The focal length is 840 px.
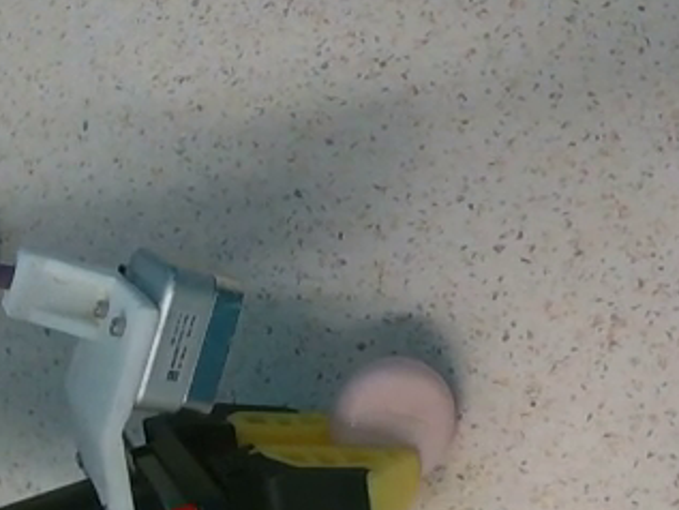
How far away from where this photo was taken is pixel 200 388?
0.250 meters

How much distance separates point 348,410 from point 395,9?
17.4 centimetres

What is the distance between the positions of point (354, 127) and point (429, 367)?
0.114 meters

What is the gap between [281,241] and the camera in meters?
0.376

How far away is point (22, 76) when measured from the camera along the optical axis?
0.476 meters

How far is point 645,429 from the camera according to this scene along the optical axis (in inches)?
11.26

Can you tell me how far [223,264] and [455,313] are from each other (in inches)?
4.56

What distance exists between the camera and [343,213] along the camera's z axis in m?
0.362

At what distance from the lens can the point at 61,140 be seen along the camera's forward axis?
454 millimetres

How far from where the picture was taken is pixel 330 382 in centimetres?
35.4

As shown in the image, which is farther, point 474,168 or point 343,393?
point 474,168

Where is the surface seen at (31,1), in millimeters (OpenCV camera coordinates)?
(-165, -137, 480)

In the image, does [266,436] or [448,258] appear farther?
[448,258]

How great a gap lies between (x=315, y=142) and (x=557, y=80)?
11.0 centimetres

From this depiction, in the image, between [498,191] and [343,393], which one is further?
[498,191]

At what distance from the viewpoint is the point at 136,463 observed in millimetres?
252

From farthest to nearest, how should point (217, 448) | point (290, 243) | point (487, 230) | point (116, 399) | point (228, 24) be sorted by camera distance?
1. point (228, 24)
2. point (290, 243)
3. point (487, 230)
4. point (217, 448)
5. point (116, 399)

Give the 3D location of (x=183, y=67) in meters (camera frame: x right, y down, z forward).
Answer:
(-0.074, -0.090, 0.419)

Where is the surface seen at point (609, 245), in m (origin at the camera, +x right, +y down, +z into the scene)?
(0.100, -0.004, 0.302)

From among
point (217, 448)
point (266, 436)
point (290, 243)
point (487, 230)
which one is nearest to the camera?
point (217, 448)

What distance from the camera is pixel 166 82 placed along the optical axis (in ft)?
1.388

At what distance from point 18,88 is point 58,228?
3.41 inches

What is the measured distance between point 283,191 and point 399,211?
5.9cm
